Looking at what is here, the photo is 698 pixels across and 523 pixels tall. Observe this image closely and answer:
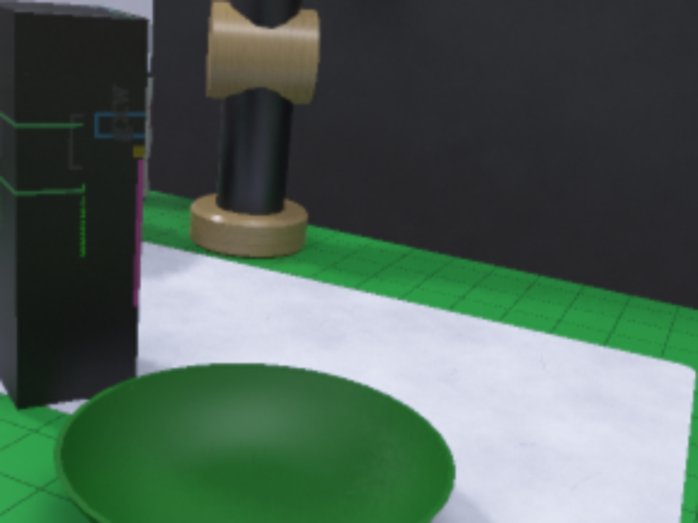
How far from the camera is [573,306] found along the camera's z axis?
778 mm

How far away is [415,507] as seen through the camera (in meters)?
0.417

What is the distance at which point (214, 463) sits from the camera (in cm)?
46.7

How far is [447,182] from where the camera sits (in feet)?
3.715

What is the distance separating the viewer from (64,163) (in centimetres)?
47.9

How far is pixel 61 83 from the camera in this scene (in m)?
0.466

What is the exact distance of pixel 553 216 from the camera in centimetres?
108.8

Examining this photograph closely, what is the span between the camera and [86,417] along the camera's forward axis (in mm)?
435
